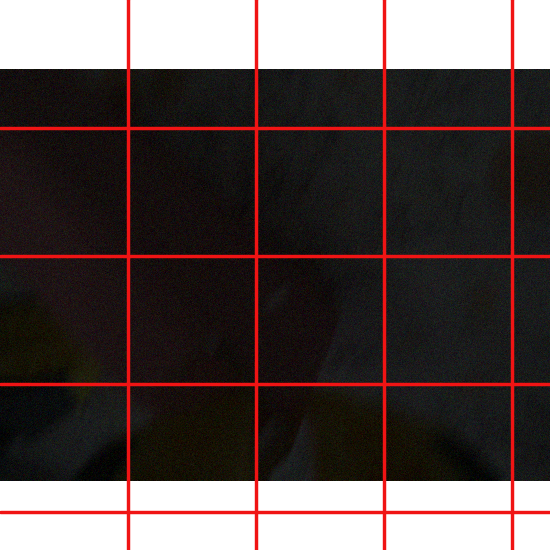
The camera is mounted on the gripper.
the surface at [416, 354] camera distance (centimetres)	18.7
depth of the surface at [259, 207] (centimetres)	20.9
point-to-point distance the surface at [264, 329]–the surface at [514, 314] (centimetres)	13.9
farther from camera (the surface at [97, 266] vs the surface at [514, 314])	surface at [514, 314]
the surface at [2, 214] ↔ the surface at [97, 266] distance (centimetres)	3.9
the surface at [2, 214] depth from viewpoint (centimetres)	10.1
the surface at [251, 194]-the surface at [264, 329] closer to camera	surface at [264, 329]
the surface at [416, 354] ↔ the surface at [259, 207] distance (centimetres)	12.6
